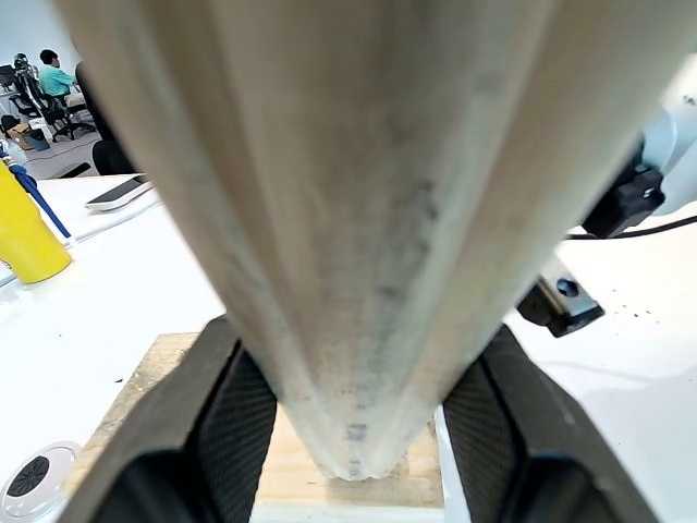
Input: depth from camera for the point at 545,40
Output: About 3.1 cm.
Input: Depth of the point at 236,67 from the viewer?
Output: I'd estimate 3.3 cm.
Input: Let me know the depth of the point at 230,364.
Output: Somewhere near 6.2 cm.
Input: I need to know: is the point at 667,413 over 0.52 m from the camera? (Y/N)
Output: N
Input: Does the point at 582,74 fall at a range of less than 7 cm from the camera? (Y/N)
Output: Y
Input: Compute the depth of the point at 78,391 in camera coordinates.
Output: It's roughly 25.5 cm from the lens.
